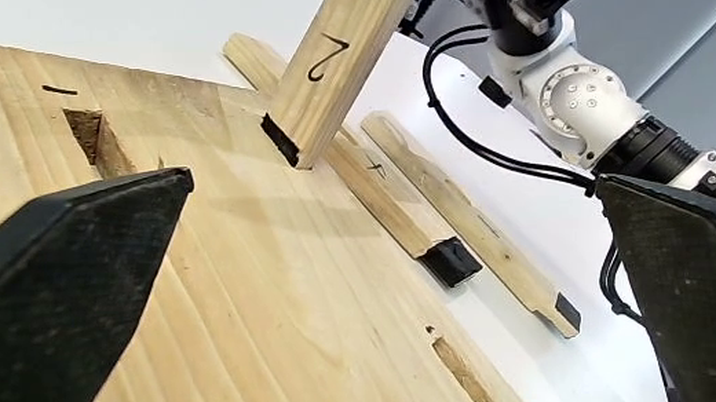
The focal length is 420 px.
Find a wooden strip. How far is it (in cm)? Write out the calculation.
Location: (529, 284)
Edge pixels: (369, 117), (575, 333)
Apparent span = sqrt((575 - 369)^2 + (333 - 117)^2) = 298 px
Real span: about 24.1 cm
Depth = focal length * real span / apparent span = 420 * 24.1 / 298 = 34.0 cm
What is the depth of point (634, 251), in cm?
8.3
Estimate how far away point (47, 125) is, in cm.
14.4
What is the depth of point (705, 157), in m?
0.29
